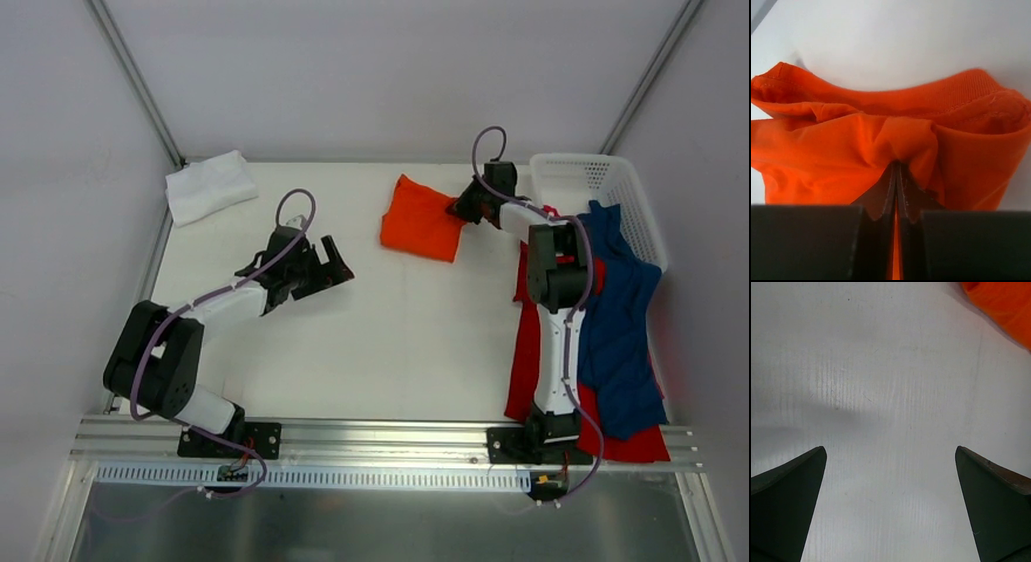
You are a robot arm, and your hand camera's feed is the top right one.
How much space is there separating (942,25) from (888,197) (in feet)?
0.458

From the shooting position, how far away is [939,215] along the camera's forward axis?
0.031 m

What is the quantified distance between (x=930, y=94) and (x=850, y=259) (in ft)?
0.504

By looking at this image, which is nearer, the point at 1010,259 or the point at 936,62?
the point at 1010,259

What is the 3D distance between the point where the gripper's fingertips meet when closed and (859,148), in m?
0.036

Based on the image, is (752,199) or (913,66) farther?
(752,199)

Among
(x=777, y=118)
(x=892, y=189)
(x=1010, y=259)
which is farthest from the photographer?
(x=777, y=118)

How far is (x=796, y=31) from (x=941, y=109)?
0.697 ft

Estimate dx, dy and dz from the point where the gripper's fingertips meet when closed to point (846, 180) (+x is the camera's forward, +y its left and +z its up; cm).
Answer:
(3.7, 3.9, -1.4)

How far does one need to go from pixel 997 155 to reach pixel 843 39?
18.0 cm

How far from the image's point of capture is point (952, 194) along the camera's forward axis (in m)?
0.148

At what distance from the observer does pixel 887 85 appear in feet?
0.664

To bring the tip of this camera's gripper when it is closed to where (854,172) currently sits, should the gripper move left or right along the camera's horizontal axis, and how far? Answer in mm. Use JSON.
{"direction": "left", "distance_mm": 32}

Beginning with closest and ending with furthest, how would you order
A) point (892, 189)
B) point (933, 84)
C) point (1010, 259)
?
point (1010, 259)
point (892, 189)
point (933, 84)

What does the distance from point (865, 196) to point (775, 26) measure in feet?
1.013

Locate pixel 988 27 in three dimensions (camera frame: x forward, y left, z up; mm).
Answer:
(148, -65, 75)

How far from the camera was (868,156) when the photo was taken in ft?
0.530

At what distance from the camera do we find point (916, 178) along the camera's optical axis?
0.444ft

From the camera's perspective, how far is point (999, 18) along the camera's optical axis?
14.4 cm

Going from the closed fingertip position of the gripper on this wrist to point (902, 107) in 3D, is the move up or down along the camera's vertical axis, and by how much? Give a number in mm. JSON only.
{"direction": "up", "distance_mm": 47}

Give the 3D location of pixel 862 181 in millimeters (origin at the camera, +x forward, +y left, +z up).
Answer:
(178, 22, -33)

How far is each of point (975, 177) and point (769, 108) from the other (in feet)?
0.610

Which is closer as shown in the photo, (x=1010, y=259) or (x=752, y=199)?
(x=1010, y=259)

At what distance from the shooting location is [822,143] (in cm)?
17.9

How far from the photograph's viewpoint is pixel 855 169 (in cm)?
17.7

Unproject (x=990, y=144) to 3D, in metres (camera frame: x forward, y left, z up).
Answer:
(0.133, -0.060, -0.003)

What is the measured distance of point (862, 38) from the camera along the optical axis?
0.209 meters
